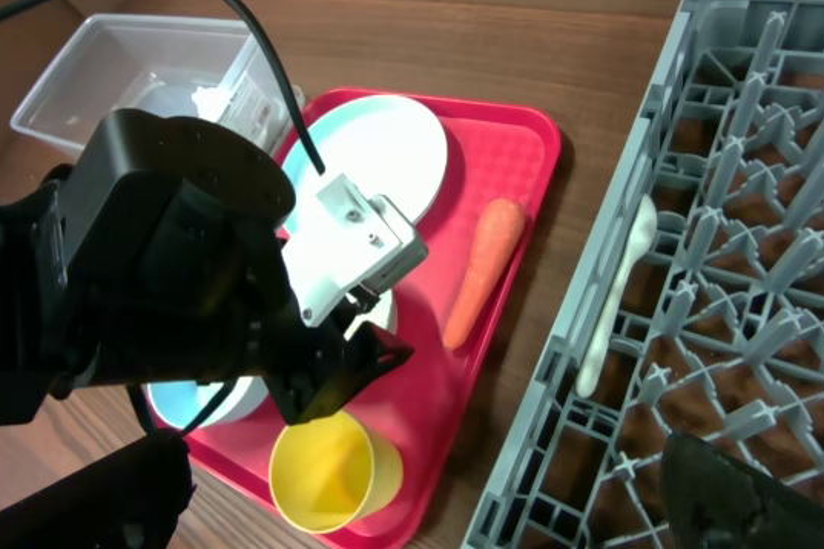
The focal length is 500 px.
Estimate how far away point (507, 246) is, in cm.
40.0
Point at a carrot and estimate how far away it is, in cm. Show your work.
Position in the image: (500, 220)
Edges: (448, 347), (510, 201)
Size in the image = √((510 − 448)² + (347 − 201)²) = 159 px
Real size ≈ 12.7 cm
Depth = focal length × real size ÷ size in the image = 500 × 12.7 ÷ 159 = 39.9 cm
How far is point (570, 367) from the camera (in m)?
0.335
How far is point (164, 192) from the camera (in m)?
0.164
